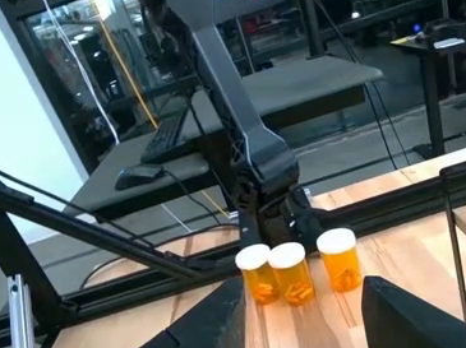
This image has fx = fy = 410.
Measure the gap from the fingertips to the round white cap at (x=286, y=254).
=> 15.6 inches.
